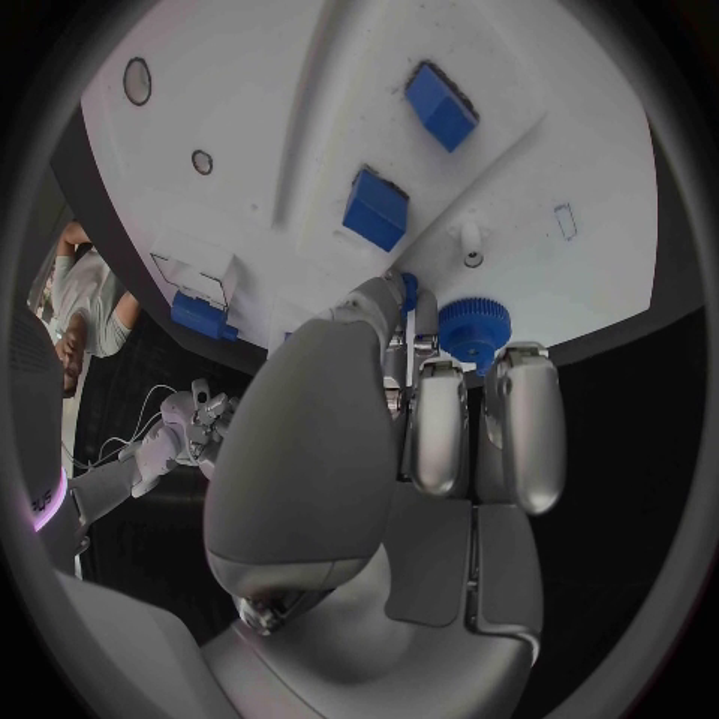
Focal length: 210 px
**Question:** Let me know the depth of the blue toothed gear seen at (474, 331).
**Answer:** approximately 123mm

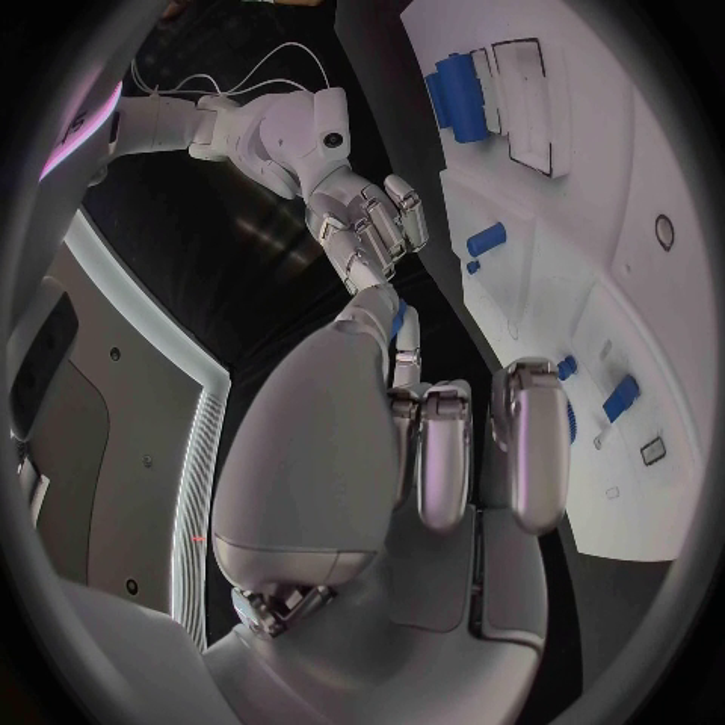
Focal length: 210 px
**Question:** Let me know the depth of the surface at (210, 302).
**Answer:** approximately 985mm

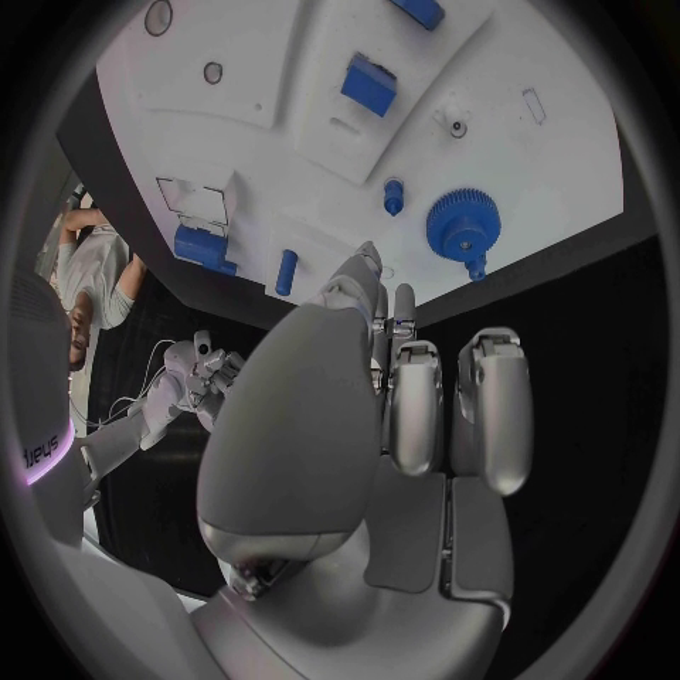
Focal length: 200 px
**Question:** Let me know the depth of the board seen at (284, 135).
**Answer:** approximately 92mm

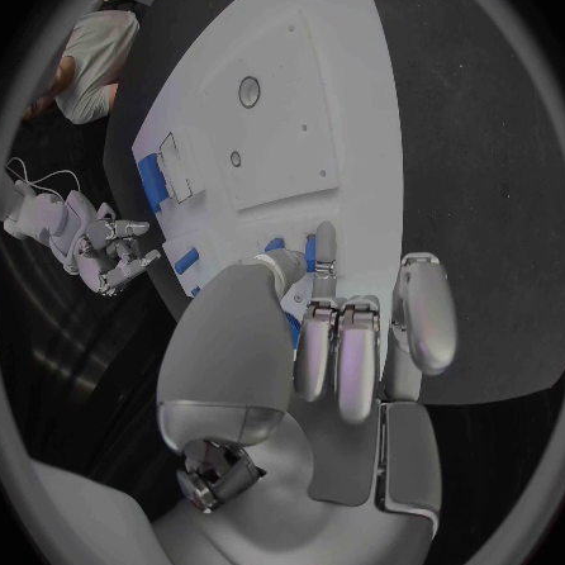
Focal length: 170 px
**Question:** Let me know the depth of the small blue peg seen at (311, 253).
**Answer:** approximately 138mm

